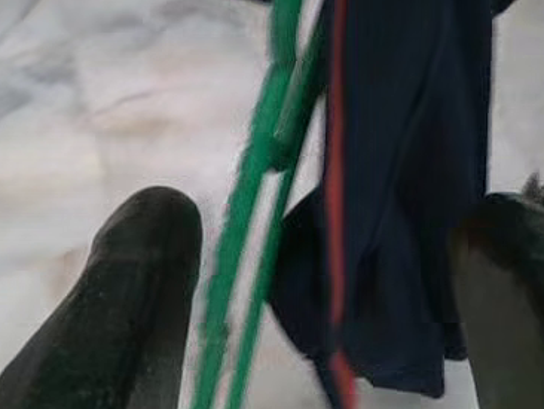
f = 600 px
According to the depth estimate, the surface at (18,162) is 920 mm from the camera.
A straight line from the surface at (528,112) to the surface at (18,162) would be 780 mm long.
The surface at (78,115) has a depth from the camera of 939 mm.
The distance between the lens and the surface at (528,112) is 895 mm.
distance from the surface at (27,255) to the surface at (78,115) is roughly 230 mm
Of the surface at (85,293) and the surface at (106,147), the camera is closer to the surface at (85,293).
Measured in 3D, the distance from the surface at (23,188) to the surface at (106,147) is 138 mm.
